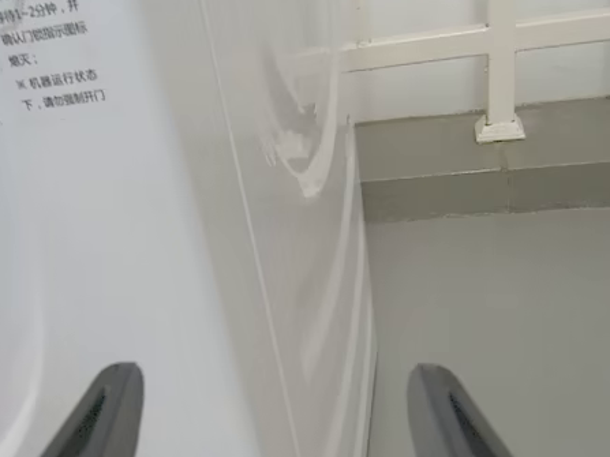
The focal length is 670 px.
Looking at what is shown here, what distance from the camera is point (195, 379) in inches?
9.70

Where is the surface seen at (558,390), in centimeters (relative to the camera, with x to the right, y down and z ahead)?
(24.5, 15.8, 65.7)

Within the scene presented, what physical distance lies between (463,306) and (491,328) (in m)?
0.05

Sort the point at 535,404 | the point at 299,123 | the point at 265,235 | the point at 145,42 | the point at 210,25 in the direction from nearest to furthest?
the point at 145,42
the point at 210,25
the point at 265,235
the point at 299,123
the point at 535,404

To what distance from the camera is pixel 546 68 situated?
1070 mm

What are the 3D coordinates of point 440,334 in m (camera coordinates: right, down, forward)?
(0.148, 0.118, 0.747)

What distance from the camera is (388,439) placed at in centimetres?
62.1

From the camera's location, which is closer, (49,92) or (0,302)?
(49,92)

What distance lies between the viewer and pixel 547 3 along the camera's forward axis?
99.6cm

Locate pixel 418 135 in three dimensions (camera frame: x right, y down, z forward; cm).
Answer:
(16.9, -14.1, 104.1)

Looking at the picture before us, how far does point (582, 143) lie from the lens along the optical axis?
963 millimetres

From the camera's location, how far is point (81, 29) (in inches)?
7.36

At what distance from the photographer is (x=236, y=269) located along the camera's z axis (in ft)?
0.80

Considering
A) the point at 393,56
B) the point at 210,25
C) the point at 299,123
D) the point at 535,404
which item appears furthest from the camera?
the point at 393,56

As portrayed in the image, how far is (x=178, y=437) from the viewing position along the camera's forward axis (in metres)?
0.26

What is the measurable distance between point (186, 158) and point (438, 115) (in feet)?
2.98

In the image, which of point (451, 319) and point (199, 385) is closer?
point (199, 385)

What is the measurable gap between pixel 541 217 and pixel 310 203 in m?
0.63

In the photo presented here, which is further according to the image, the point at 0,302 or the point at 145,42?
the point at 0,302

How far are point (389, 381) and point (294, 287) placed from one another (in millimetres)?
392

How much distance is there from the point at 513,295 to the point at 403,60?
378 mm

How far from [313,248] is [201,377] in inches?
5.86

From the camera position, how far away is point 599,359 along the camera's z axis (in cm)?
68.6
